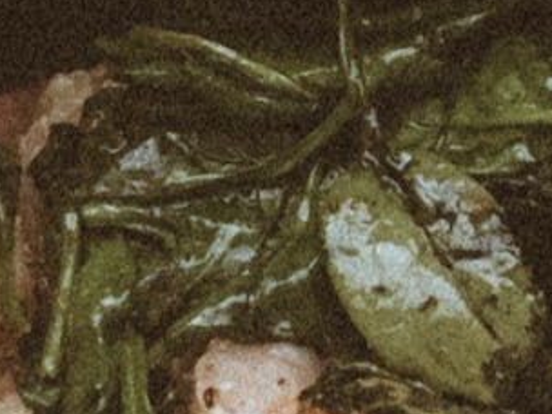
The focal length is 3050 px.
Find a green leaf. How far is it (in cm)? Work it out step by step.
Location: (431, 276)
Opposite edges: (345, 171), (512, 378)
Size in pixels = √((512 - 345)² + (378 - 171)²) = 266 px
Actual size ≈ 3.2 cm
Depth = focal length · actual size / size in pixels = 3050 · 3.2 / 266 = 36.7 cm
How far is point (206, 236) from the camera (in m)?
0.37
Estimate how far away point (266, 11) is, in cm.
37.5
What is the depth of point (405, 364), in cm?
36.2
